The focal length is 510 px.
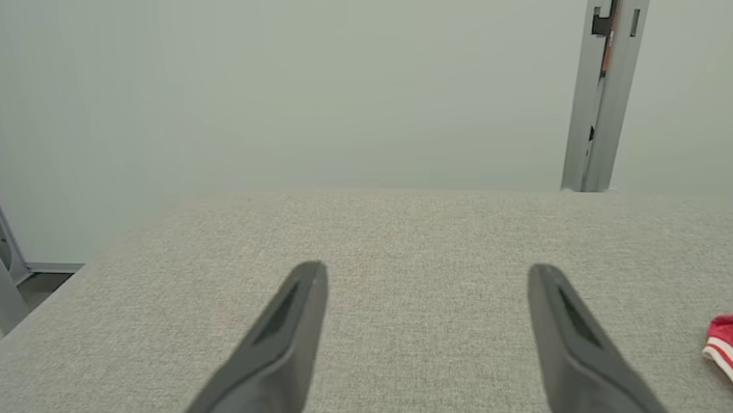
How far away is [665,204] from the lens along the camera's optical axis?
42.9 cm

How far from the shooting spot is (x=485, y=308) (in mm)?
306

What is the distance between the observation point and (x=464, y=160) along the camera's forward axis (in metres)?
0.788

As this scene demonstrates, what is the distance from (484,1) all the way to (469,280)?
1.606 ft

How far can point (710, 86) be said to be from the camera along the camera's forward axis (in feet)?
2.244

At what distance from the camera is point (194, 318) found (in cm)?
32.8

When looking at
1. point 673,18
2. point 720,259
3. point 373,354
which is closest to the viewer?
point 373,354

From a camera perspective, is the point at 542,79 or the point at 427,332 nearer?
the point at 427,332

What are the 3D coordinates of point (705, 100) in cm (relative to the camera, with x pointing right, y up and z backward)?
(49.0, 15.6, -69.4)

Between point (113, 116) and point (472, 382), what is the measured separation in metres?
0.778

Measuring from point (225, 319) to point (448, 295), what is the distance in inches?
5.64

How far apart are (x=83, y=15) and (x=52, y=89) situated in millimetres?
137

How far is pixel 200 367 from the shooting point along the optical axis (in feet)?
0.933

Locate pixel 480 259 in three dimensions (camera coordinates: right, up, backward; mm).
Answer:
(83, -38, -355)

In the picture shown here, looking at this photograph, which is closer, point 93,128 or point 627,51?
point 627,51

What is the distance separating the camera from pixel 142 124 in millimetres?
842

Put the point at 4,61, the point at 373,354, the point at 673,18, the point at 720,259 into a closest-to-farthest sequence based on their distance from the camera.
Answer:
the point at 373,354
the point at 720,259
the point at 673,18
the point at 4,61

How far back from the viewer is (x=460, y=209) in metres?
0.442

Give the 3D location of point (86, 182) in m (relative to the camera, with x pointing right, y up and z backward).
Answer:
(-0.474, 0.040, -0.906)

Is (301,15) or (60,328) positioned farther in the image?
(301,15)

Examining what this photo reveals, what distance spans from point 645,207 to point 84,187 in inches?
34.45

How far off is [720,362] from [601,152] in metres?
0.570

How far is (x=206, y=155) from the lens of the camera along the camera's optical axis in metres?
0.851
